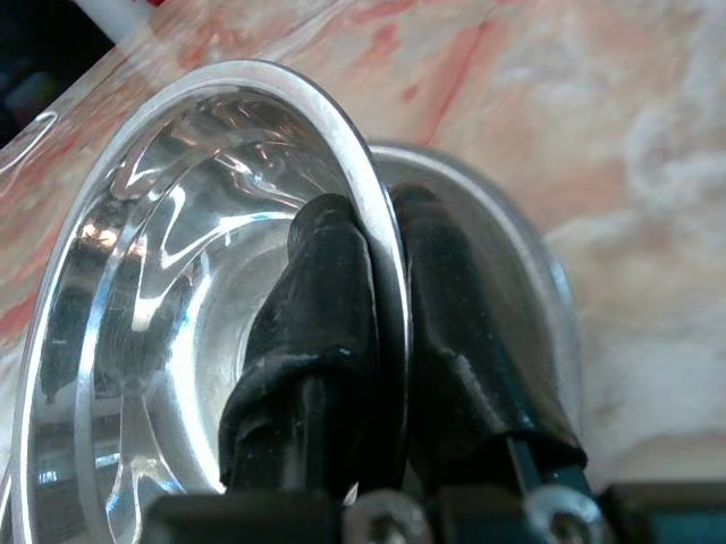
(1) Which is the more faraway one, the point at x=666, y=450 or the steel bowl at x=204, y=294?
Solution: the steel bowl at x=204, y=294
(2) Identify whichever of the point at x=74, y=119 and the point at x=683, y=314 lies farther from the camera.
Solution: the point at x=74, y=119
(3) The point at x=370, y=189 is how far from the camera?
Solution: 75 mm
